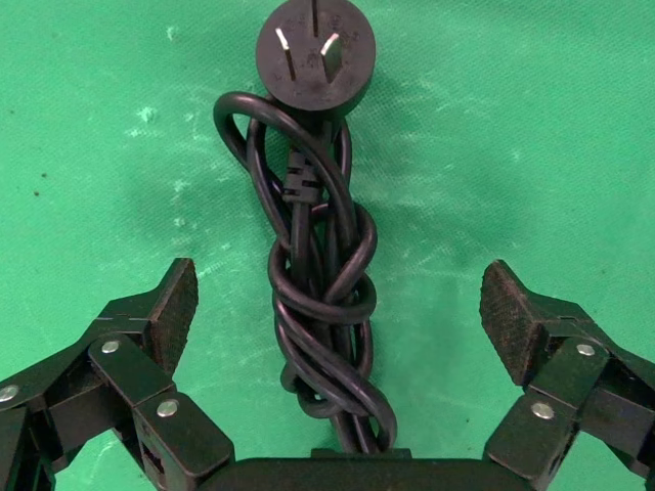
In the actual world, the point at <314, 190> is how far from the point at <384, 171>?
Answer:
~4.9 cm
In the actual world, the point at <563, 385> is how far from the point at <140, 193>?
Answer:
~16.2 cm
In the actual world, the point at <123, 215> is how far from the point at <8, 289>?
Answer:
~6.3 cm
In this image, which is closer: the point at <140, 193> or the point at <563, 385>?
Answer:
Going with the point at <563, 385>.
Give me the depth of the point at <8, 289>.
Answer:
Looks like 18.9 cm.
